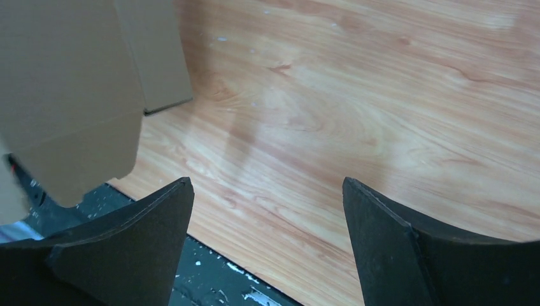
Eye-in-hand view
- After going 8 centimetres forward, am I still short of the box @ 70,89? (yes/no)
= no
- Left/right offset of the box @ 70,89 with respect to the end effector, in cm? Digits only. Count left as positive.
= +11.2
